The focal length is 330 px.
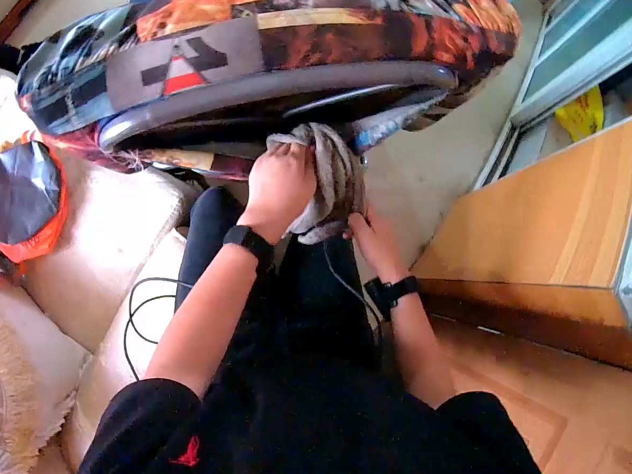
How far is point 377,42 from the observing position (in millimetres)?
271

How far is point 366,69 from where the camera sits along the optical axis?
292mm

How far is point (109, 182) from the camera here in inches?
28.30

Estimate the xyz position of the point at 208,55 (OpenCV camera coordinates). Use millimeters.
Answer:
(-88, -165, 250)

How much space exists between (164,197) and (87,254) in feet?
0.96

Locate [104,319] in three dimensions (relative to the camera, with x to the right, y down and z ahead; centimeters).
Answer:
(-55.5, 20.8, 71.3)

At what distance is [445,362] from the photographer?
15.79 inches

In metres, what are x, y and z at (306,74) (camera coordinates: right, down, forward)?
(-0.003, -0.155, 0.286)

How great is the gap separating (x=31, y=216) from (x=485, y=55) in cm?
99.2

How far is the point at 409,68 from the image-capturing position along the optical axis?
296 millimetres

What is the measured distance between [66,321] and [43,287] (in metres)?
0.14

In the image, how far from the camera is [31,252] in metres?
0.63

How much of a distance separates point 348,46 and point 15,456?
0.89 metres

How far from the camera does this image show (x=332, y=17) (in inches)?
9.89

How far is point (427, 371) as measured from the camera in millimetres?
391

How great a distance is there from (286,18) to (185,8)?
9.5 cm

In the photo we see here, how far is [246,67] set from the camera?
26.4cm

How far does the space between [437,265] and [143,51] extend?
85.5 centimetres
